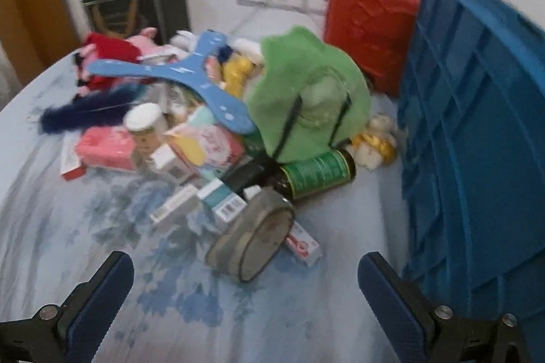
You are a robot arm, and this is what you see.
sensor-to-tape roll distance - 26 centimeters
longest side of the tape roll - 10 centimeters
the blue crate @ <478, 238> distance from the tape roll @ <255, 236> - 19 centimeters
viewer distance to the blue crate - 11 centimeters
